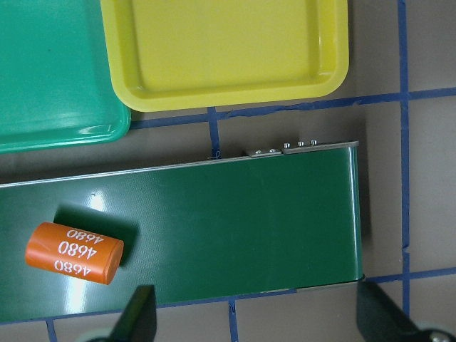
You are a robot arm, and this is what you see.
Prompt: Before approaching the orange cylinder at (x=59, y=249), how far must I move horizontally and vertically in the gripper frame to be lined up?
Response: 18.5cm to the left, 4.1cm down

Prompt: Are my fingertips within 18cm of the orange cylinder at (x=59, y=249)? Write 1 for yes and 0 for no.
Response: 0

